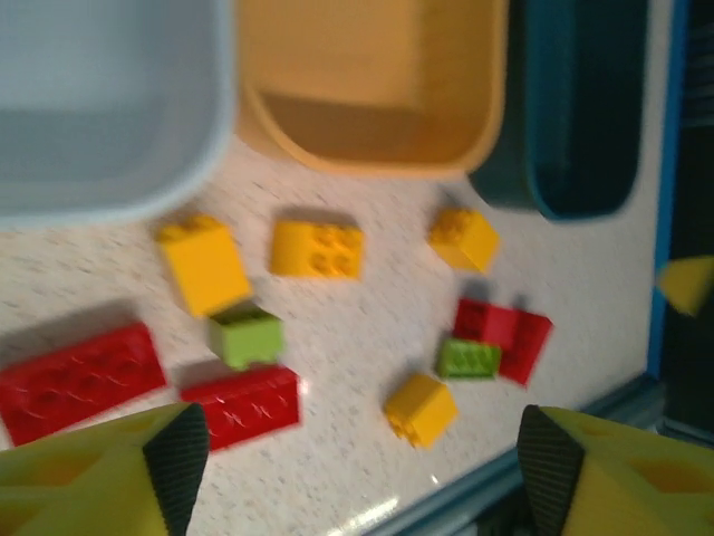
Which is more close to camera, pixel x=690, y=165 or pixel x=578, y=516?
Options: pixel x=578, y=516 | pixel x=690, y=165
pixel x=578, y=516
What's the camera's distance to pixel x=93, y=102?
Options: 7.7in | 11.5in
7.7in
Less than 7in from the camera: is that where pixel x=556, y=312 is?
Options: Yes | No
No
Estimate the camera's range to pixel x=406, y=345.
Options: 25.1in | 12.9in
12.9in
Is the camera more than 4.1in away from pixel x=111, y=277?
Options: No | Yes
Yes
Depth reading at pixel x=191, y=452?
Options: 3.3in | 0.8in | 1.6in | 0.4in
3.3in
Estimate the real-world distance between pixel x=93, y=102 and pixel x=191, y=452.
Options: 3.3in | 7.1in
7.1in
